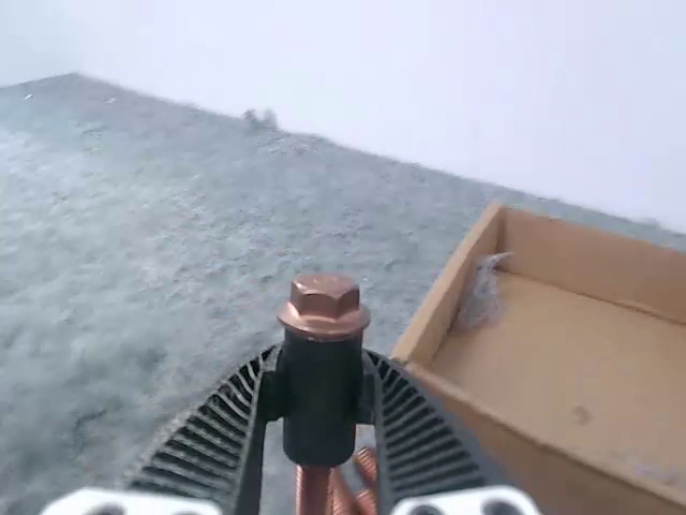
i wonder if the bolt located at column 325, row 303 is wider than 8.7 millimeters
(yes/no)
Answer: Yes.
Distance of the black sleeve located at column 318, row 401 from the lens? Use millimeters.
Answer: 116 millimeters.
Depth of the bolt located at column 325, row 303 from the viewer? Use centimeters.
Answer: 11.0 centimeters.
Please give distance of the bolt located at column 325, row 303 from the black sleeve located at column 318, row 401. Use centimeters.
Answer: 2.5 centimeters.
